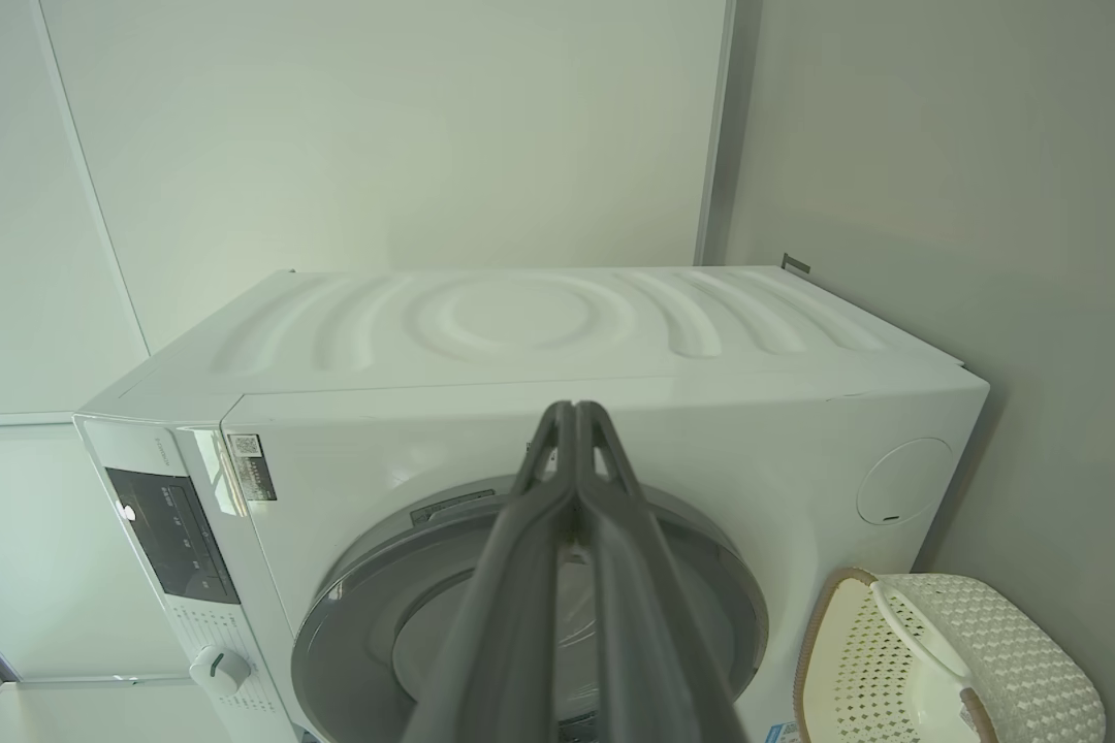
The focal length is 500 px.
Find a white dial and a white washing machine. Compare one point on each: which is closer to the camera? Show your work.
White dial: pixel (220, 669), depth ≈ 54.8 cm
White washing machine: pixel (307, 442), depth ≈ 43.4 cm
Depths: 43.4 < 54.8
Closer: white washing machine
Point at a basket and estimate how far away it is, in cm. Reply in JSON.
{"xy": [1009, 689], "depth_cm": 39.2}
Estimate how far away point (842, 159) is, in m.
0.756
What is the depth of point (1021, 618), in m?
0.455
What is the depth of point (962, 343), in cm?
55.0
